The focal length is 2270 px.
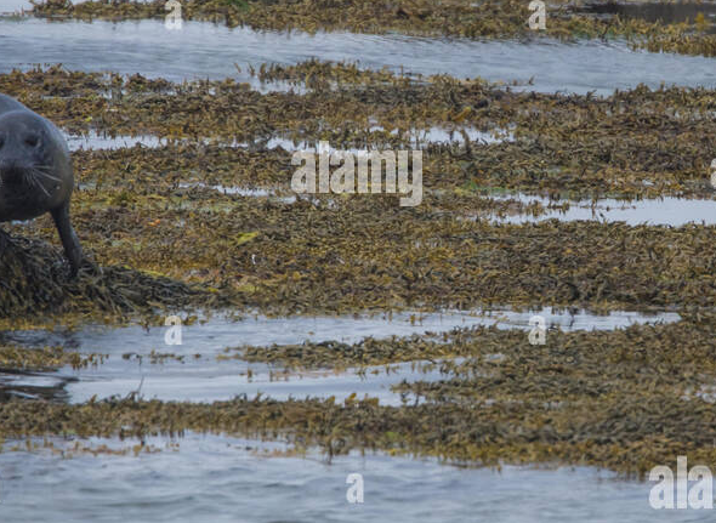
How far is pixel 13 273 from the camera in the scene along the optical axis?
933 cm

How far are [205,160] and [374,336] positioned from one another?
3323mm

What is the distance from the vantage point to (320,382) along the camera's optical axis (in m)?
8.33

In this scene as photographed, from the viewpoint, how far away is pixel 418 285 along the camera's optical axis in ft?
31.6

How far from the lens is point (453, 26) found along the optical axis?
15.8 m

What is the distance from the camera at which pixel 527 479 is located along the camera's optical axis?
24.5 feet

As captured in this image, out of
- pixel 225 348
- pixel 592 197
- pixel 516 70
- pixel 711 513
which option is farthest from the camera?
pixel 516 70

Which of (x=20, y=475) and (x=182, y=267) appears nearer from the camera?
(x=20, y=475)

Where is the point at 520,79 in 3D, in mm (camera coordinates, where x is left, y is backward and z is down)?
(-1027, -14354, -1154)

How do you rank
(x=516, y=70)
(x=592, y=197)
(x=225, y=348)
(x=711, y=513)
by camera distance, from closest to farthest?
(x=711, y=513) → (x=225, y=348) → (x=592, y=197) → (x=516, y=70)

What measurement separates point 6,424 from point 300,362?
48.6 inches

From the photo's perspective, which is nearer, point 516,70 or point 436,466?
point 436,466

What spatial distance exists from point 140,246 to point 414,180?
75.3 inches

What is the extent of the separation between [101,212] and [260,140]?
1.82m

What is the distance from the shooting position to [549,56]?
15015 millimetres

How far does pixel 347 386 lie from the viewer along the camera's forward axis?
327 inches

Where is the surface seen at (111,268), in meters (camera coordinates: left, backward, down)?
(1.03, -9.49, 0.03)

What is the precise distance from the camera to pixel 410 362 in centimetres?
857

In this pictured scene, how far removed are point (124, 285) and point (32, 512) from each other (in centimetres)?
226

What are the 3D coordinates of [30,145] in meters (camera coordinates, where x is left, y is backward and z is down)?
(1.31, -9.04, -0.47)

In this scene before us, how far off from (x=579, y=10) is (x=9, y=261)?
8.01m

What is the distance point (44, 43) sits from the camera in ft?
49.0

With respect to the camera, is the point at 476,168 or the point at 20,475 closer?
the point at 20,475
